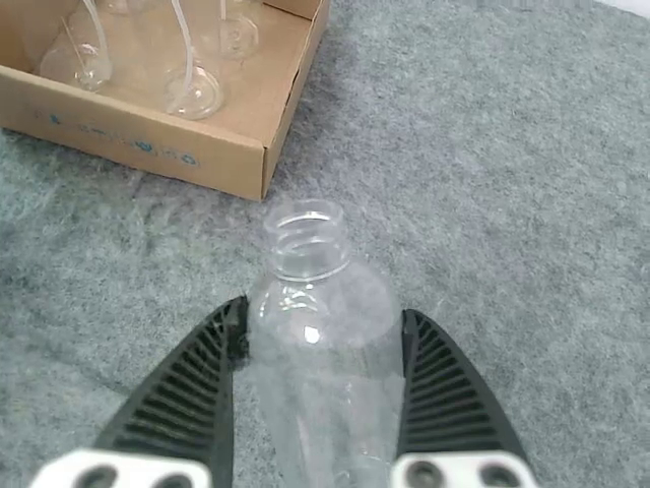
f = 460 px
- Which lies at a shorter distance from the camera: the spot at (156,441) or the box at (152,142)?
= spot at (156,441)
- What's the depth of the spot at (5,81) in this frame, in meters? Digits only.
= 0.209
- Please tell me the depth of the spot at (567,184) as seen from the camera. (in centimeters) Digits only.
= 30.2
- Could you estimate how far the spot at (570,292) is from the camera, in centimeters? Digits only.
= 26.9
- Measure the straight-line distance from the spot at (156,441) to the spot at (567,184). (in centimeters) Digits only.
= 29.6
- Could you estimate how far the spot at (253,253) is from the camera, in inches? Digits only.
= 9.7
